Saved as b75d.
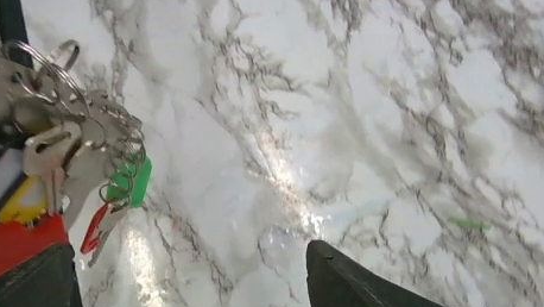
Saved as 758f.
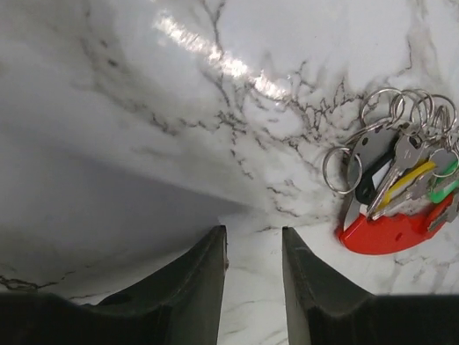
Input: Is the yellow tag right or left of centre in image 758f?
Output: right
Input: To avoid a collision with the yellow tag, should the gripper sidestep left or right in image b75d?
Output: right
